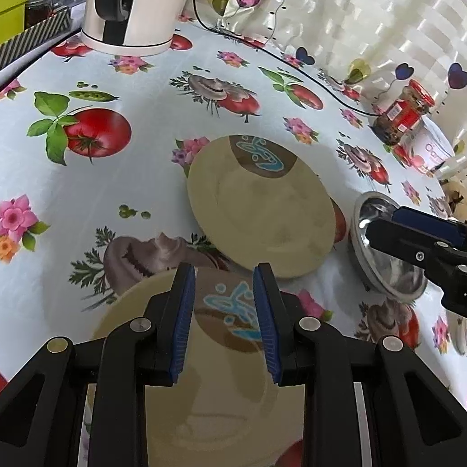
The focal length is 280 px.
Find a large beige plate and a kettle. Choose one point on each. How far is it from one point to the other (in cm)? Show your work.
Large beige plate: pixel (257, 200), depth ≈ 25.7 cm
Kettle: pixel (124, 27), depth ≈ 29.1 cm
Difference in the image plane ≈ 27.3 cm
Depth difference = 29.1 - 25.7 = 3.4 cm
Straight-line distance = sqrt(difference in the image plane^2 + depth difference^2) = sqrt(27.3^2 + 3.4^2) = 27.5 cm
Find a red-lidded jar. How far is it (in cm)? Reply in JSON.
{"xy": [415, 102], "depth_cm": 39.0}
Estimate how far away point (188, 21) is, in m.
0.468
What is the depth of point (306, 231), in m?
0.254
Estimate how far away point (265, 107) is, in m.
0.365
